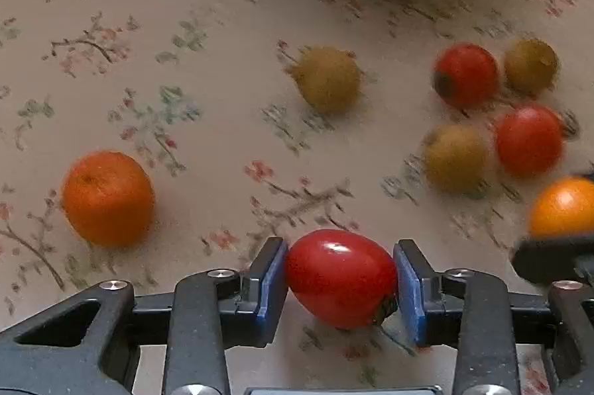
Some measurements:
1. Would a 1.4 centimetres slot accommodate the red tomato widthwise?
No.
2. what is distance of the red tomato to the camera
About 13.2 centimetres.
